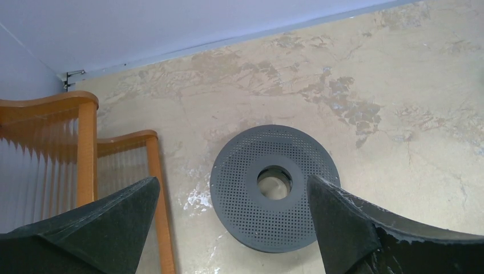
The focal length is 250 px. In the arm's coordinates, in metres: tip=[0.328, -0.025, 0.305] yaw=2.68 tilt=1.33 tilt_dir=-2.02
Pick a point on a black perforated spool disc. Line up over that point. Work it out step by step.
Black perforated spool disc: at (269, 224)
Spot straight below the gripper: (244, 232)
Gap right in the image ≈ 0.037 m
Gap up in the image ≈ 0.012 m
Image right, in the arm's axes = (cos(yaw), sin(yaw)) = (cos(2.68), sin(2.68)) = (-0.895, 0.445)
Image up, in the arm's axes = (-sin(yaw), cos(yaw)) = (-0.445, -0.895)
Move = gap right × image right + gap up × image up = 0.037 × (-0.895, 0.445) + 0.012 × (-0.445, -0.895) = (-0.038, 0.006) m
Target = tip + move = (0.328, -0.025) + (-0.038, 0.006) = (0.290, -0.019) m
Distance to move = √((-0.038)² + 0.006²) = 0.038 m
Lined up before moving (within 0.02 m)? 0.038 ≥ 0.02, so no
